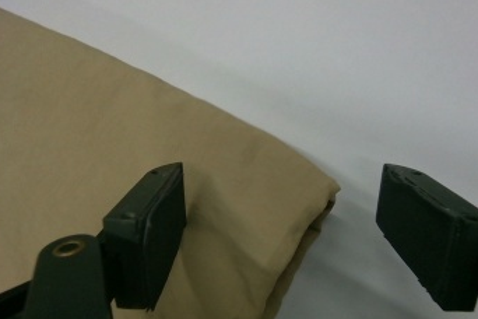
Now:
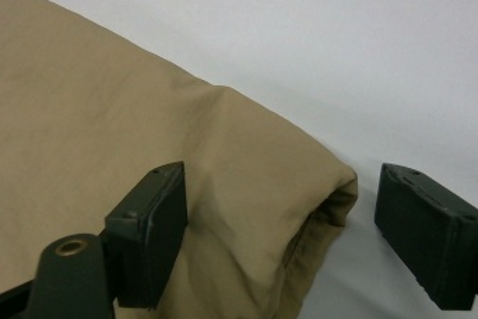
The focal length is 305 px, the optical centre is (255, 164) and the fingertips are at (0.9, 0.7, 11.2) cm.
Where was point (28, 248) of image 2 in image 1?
[27, 255]
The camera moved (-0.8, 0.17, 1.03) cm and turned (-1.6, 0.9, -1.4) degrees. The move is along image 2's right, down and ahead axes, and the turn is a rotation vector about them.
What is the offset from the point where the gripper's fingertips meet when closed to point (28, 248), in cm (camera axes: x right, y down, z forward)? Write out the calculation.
Match in image 1: (27, 255)
Lens distortion: small
Corrected for the turn = (27, 255) rotated by (1.6, -0.9, 1.4) degrees = (19, 241)
Parallax in x = 19 - 28 = -9 px, too small to triangulate
Estimated depth ≈ 11.6 cm
Right of the camera = (x - centre x) · depth / focal length = (28 - 255) · 11.6 / 305 = -8.6 cm
Down from the camera = (y - centre y) · depth / focal length = (248 - 164) · 11.6 / 305 = 3.2 cm
Offset = (right, down, depth) - fingertips = (-8.6, 3.2, 11.6) - (0.9, 0.7, 11.2) = (-9.5, 2.5, 0.4) cm
Between the fingers? no
